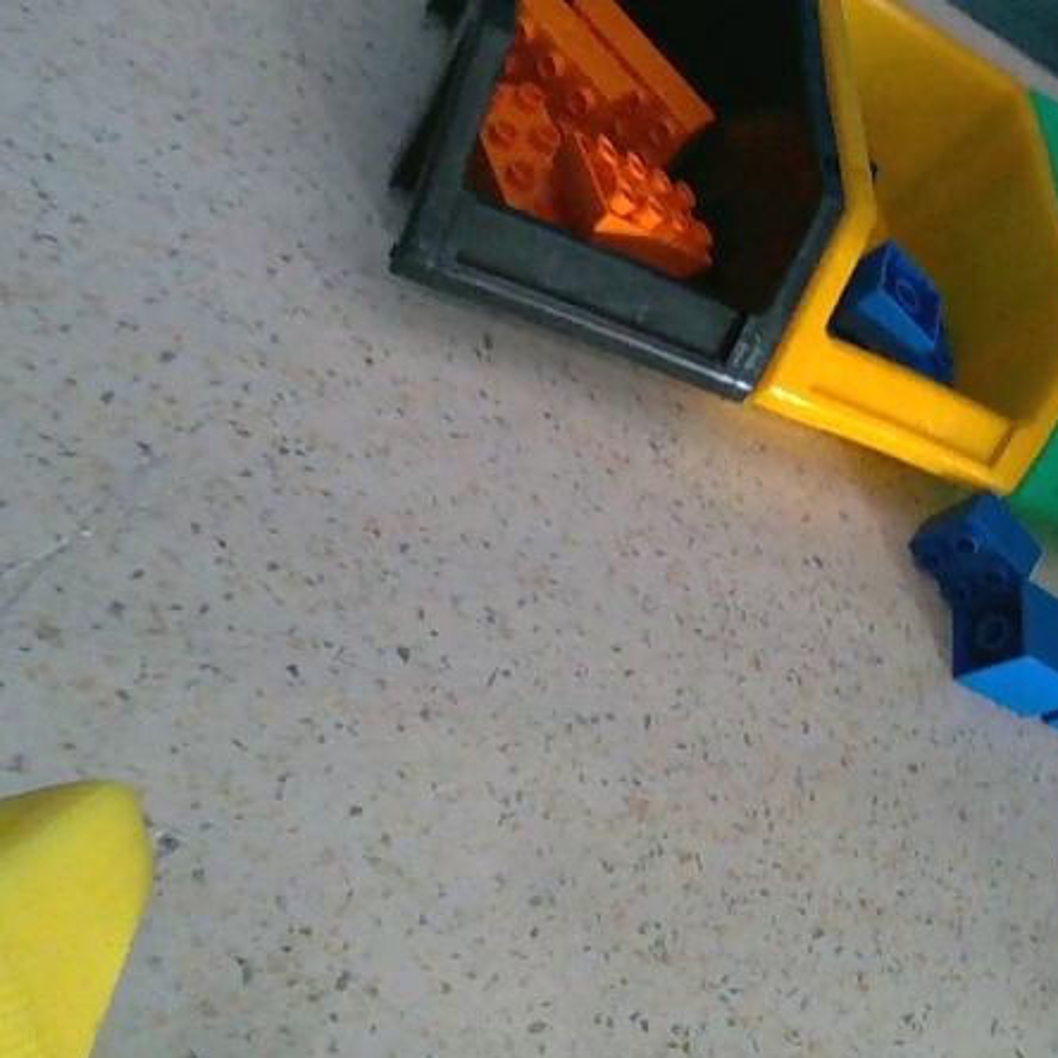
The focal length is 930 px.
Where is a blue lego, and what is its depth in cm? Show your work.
Position in the image: (975, 549)
Edges: (944, 512), (1009, 592)
Apparent size = √((1009 − 944)² + (592 − 512)²) = 103 px
Real size ≈ 3.6 cm
Depth = focal length × real size / apparent size = 930 × 3.6 / 103 = 32.5 cm
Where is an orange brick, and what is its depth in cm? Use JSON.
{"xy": [625, 203], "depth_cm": 27.2}
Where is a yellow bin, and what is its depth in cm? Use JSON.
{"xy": [963, 191], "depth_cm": 39.8}
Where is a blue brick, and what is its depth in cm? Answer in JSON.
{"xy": [1023, 649], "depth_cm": 31.1}
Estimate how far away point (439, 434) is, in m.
0.268
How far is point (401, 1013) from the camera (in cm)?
20.0
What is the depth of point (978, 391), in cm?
36.0
